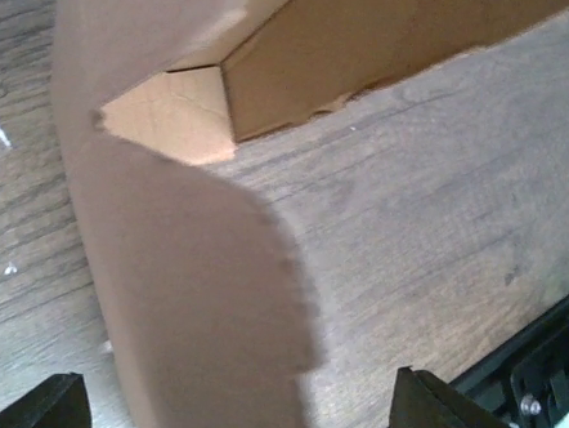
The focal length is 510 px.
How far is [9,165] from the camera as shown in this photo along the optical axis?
0.753ft

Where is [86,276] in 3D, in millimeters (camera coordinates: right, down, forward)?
(-101, 32, 249)

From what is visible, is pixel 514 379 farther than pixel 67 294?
Yes

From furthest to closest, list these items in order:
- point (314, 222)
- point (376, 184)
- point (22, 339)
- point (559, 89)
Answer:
point (559, 89)
point (376, 184)
point (314, 222)
point (22, 339)

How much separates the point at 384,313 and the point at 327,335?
0.046 metres

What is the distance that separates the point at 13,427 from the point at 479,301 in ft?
1.226

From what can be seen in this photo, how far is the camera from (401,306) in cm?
35.2

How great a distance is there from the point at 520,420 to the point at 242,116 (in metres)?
0.322

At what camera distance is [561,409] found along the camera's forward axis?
1.376 feet

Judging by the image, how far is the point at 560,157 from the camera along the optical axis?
42.9 centimetres

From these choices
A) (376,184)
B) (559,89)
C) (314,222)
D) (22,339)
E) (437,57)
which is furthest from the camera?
(559,89)

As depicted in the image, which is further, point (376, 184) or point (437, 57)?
point (376, 184)

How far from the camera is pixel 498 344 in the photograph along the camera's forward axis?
1.318 ft

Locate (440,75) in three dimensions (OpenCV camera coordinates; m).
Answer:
(0.108, -0.097, 0.363)

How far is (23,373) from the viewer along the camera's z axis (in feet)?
0.773

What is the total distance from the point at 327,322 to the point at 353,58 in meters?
0.189

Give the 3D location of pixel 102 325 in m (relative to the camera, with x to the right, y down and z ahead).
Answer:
(-0.095, 0.058, 0.254)

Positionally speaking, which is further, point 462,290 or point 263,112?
point 462,290

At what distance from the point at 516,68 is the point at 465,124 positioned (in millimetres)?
70

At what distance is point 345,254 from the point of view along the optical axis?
32.8 cm

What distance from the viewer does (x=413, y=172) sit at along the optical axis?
353 millimetres

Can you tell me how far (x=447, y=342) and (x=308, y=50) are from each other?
10.17 inches

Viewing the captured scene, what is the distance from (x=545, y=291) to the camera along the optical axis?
16.79 inches
